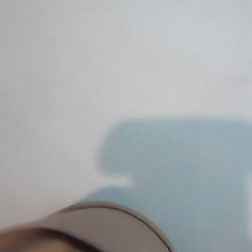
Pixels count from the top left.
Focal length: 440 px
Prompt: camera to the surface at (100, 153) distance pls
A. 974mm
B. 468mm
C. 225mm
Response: C

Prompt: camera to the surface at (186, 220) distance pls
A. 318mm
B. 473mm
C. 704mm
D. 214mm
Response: D

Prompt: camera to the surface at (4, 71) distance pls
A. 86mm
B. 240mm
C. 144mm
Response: B

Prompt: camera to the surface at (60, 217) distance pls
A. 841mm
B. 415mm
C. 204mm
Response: C

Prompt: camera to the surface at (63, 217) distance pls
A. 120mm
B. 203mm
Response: B

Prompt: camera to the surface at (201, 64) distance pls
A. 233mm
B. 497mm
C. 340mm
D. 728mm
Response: A

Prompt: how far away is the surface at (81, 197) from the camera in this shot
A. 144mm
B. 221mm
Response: B

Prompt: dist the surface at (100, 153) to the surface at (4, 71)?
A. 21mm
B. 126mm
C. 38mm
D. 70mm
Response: D

